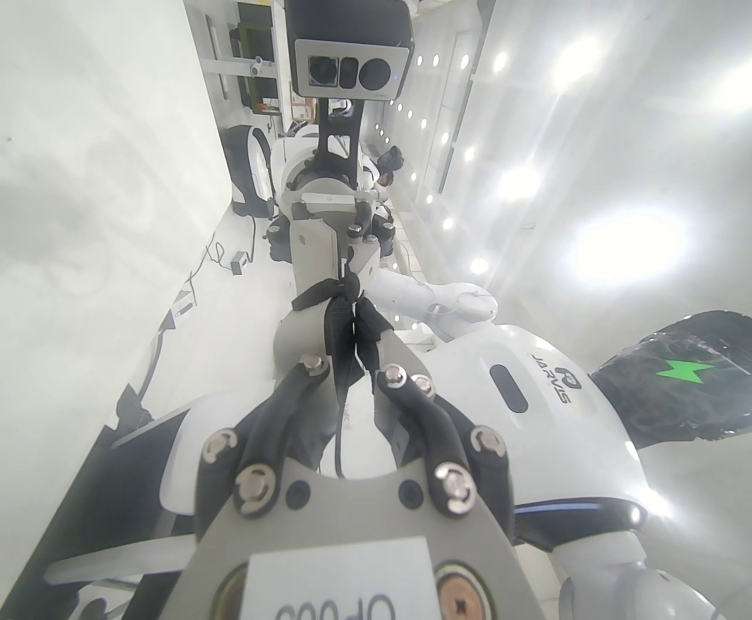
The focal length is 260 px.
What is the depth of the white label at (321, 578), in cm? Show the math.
Actual size ~ 3.3 cm
Opposite edges: (247, 578), (433, 578)
Apparent size = 433 - 247 = 186 px
Depth = focal length * actual size / apparent size = 260 * 3.3 / 186 = 4.6 cm
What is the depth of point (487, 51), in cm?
460.1
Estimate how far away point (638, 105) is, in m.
2.959
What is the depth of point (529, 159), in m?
4.106
